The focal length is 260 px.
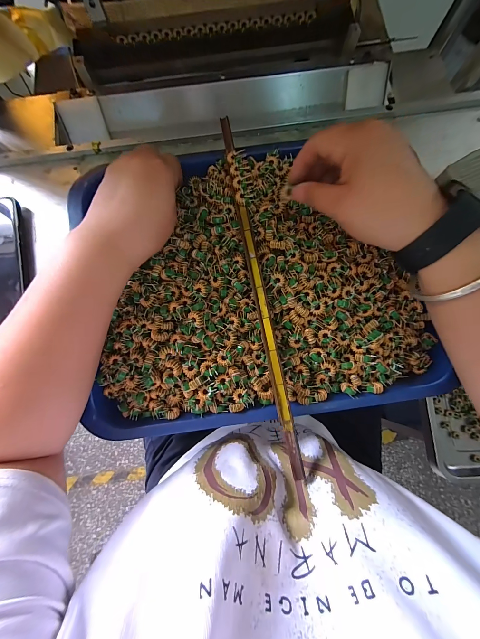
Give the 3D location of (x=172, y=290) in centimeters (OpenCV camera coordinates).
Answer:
(-6.3, -2.7, 24.5)

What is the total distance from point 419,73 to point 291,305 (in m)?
0.399

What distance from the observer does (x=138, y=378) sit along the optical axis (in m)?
0.242

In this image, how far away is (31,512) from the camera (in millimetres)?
171

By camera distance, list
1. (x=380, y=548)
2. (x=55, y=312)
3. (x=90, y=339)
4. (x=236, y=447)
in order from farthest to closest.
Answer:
(x=236, y=447) → (x=90, y=339) → (x=55, y=312) → (x=380, y=548)

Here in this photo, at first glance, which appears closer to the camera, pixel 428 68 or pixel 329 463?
pixel 329 463

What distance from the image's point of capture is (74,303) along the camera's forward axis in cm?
19.7

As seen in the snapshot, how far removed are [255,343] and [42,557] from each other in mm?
203

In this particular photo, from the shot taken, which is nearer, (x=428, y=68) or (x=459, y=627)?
(x=459, y=627)

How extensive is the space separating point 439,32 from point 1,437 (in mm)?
687

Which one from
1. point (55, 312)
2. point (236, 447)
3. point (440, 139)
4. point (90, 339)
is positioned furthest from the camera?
point (440, 139)

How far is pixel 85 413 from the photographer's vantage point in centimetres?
24.1

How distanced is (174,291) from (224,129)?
19.2 centimetres

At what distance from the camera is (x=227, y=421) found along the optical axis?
0.245m

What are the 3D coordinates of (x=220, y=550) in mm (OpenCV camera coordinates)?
(-11, 133, 151)

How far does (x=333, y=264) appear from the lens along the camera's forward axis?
26.0 cm

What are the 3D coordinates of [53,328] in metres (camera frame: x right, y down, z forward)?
(-0.134, 0.006, 0.191)

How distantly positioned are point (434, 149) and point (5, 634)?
1.841 ft

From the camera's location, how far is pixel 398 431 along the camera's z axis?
1.080 metres

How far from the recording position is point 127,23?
1.119ft

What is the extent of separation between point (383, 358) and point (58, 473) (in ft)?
1.049

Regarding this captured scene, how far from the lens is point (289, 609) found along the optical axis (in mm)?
154

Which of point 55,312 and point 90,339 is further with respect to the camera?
point 90,339
